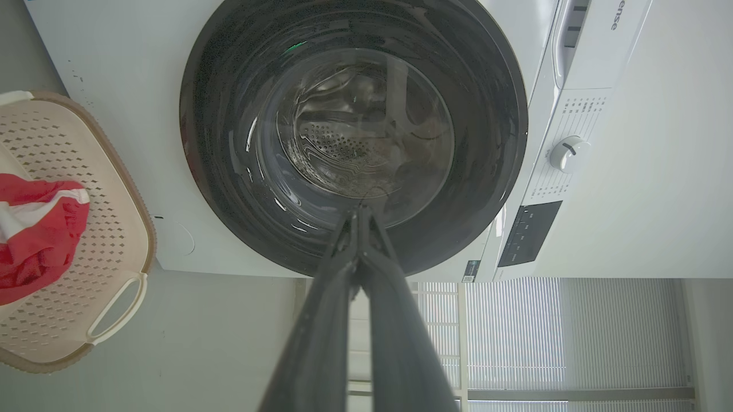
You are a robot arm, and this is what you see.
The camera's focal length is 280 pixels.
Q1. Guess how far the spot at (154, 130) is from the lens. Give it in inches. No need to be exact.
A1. 17 inches

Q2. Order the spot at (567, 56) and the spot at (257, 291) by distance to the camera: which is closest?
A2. the spot at (567, 56)

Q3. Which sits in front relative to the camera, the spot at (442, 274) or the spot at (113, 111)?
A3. the spot at (113, 111)

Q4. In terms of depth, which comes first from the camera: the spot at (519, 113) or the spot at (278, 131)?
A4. the spot at (519, 113)

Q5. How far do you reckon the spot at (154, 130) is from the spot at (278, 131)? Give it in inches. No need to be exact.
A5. 8 inches

